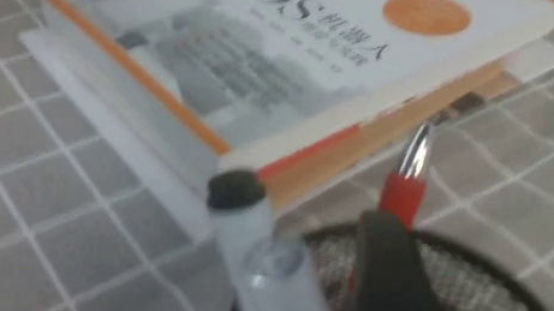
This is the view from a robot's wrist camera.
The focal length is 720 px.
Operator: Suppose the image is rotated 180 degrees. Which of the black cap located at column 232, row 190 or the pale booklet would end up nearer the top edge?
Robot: the black cap
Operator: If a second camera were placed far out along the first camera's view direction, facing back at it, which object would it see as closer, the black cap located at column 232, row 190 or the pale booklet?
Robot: the pale booklet
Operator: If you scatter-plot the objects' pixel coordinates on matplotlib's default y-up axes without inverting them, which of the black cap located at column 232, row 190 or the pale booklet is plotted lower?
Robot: the pale booklet
